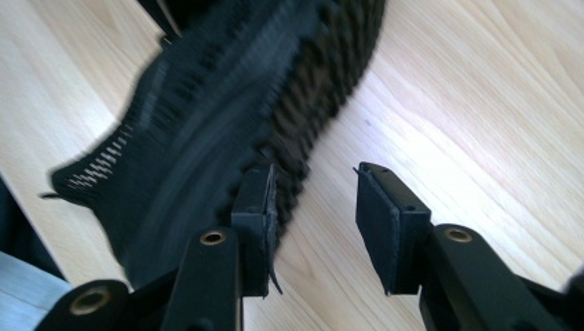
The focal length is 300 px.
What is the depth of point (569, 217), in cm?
18.7
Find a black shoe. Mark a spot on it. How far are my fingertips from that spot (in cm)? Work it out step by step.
Where the fingertips would meet: at (315, 182), depth ~ 11.2 cm
Black shoe: at (244, 87), depth ~ 12.2 cm
Ahead = object depth - fingertip depth = 12.2 - 11.2 = 1.0 cm
Right of the fingertips ~ -2.8 cm
Down from the fingertips ~ -3.8 cm
Total distance = sqrt(ahead**2 + right**2 + down**2) = sqrt(1.0**2 + (-2.8)**2 + (-3.8)**2) = 4.8 cm
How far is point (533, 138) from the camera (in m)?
0.199
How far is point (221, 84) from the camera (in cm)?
12.5
